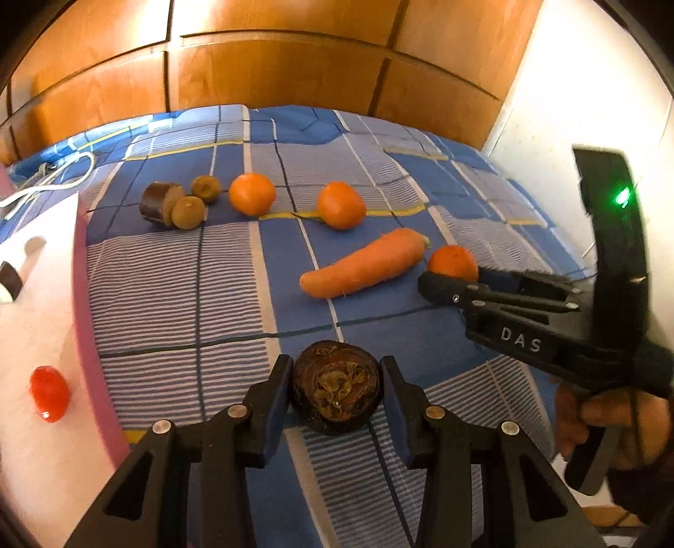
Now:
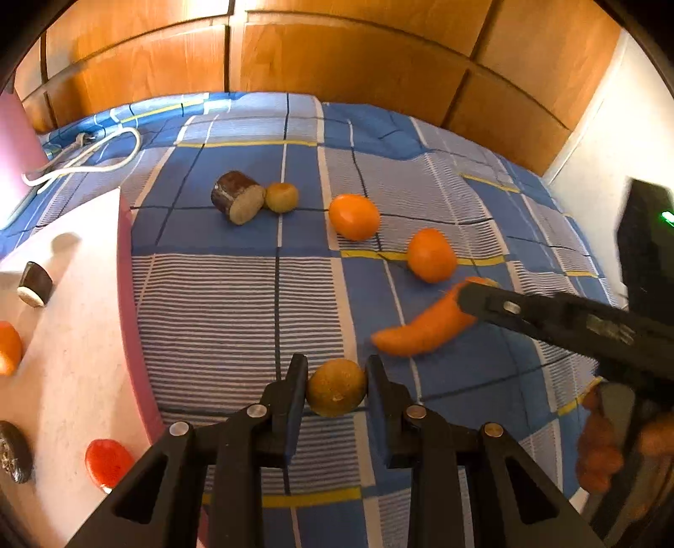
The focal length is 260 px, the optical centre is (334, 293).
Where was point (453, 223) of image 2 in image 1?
[371, 185]
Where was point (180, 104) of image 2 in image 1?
[128, 127]
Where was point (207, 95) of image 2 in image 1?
[151, 117]
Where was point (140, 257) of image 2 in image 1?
[93, 245]
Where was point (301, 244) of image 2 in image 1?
[224, 216]
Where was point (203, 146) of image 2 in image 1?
[147, 157]
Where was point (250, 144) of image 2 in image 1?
[185, 150]
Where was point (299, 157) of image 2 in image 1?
[227, 154]
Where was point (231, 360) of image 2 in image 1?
[159, 305]
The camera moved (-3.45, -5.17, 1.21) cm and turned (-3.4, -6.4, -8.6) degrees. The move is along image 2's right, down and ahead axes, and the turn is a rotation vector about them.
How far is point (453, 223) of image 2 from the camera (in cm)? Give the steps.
Same point in image 1: (371, 185)
Lens distortion: too large to triangulate
Depth by eye ~ 23.6 cm
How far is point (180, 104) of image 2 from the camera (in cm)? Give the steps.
Same point in image 1: (128, 127)
Lens distortion: too large to triangulate
Depth by eye ~ 26.7 cm
